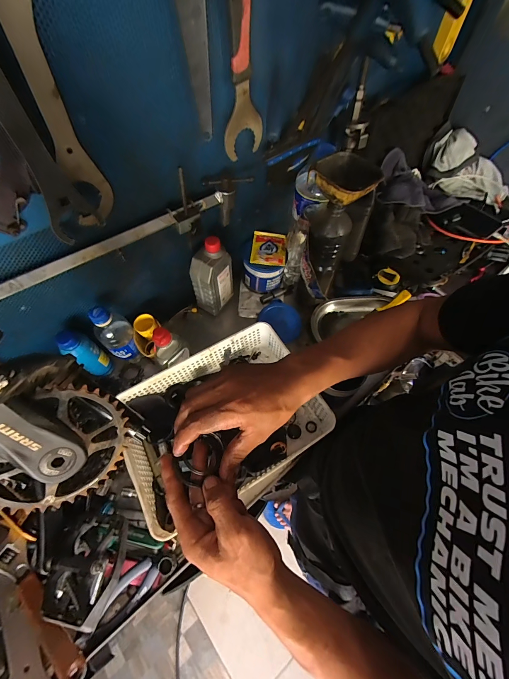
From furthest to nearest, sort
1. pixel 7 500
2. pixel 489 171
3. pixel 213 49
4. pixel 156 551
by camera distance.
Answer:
pixel 489 171, pixel 156 551, pixel 213 49, pixel 7 500

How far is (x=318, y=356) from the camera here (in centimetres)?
34.4

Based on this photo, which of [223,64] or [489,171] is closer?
[223,64]

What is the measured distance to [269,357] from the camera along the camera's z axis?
2.012ft

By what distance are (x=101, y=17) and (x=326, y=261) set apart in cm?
44.3

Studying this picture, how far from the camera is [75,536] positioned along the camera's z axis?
406 mm

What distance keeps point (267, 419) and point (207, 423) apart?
0.061 meters

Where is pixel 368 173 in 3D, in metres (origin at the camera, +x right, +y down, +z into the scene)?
(0.181, -0.262, 0.445)

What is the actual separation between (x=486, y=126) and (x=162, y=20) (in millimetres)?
822

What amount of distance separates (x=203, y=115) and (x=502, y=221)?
2.458 feet

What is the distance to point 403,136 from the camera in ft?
2.395

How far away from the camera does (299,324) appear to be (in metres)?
0.661

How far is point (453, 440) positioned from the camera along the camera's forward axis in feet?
0.716

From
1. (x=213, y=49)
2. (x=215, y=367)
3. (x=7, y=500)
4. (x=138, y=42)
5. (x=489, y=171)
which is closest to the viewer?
(x=7, y=500)

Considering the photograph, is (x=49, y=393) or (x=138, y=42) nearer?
(x=49, y=393)

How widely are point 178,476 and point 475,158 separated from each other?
1015mm

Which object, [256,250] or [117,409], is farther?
[256,250]

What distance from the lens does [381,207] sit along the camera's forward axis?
680 millimetres

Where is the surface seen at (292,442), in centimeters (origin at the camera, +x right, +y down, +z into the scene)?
(7.0, 19.4, 52.8)

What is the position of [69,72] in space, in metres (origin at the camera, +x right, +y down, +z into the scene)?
(-0.230, -0.333, 0.351)

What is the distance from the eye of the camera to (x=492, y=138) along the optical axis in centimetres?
71.3

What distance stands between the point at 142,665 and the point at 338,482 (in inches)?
49.51

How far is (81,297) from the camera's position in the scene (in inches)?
19.13
